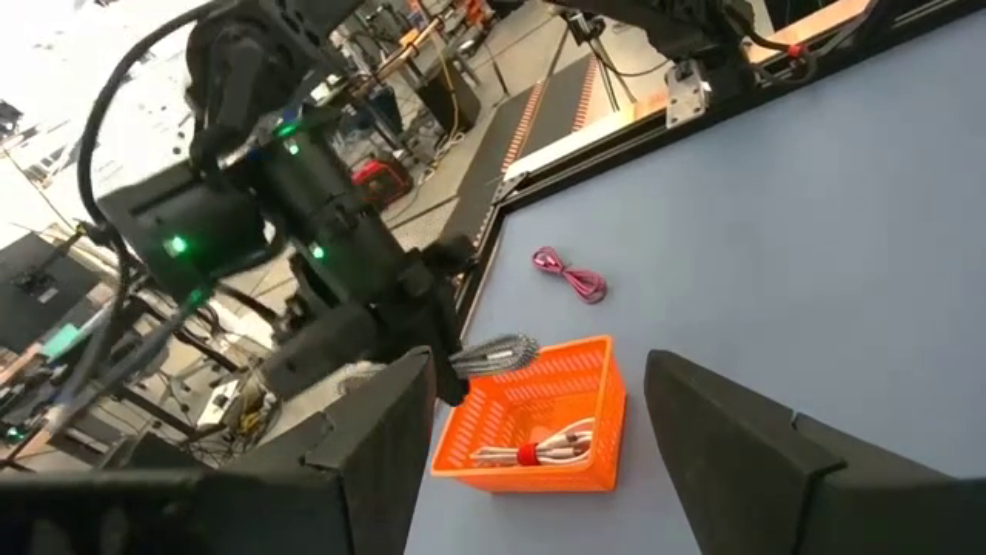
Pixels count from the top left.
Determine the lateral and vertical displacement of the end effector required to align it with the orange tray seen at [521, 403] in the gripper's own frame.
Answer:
right by 1.2 cm, down by 21.9 cm
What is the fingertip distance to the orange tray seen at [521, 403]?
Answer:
approximately 38.7 cm
